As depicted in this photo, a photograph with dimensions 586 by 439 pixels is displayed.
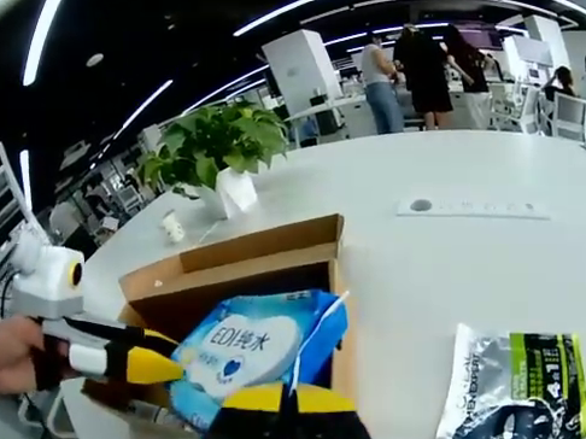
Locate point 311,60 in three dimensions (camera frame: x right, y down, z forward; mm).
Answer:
(402, -3444, 4697)

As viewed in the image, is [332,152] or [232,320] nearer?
[232,320]

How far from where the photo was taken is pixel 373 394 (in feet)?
0.581

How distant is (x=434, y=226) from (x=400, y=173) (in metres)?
0.241

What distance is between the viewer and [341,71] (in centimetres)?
538.0

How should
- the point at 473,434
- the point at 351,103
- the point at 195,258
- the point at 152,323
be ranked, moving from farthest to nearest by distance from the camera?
the point at 351,103, the point at 195,258, the point at 152,323, the point at 473,434

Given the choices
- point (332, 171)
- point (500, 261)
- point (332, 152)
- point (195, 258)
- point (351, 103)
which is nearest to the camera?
point (500, 261)

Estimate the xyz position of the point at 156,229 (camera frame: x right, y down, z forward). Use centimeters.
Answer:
(-54.1, 2.3, 90.8)

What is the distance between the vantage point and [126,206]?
447.3 cm

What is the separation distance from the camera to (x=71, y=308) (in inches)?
6.72

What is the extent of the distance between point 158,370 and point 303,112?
157.24 inches

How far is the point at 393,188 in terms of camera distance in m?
0.500

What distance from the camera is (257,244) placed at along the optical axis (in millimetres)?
401

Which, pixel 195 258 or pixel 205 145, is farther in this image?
pixel 205 145

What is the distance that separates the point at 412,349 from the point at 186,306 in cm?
26.2

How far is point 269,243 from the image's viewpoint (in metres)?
0.396

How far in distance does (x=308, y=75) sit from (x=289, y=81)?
0.426 meters

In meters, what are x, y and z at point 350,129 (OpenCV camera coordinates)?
(0.736, -1.194, 3.136)

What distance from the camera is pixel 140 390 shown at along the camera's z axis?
238 mm

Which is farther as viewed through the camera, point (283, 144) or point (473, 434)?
point (283, 144)

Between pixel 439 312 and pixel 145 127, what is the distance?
6.881 m

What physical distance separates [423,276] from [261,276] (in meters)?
0.196

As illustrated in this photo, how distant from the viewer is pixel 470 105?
193.0cm
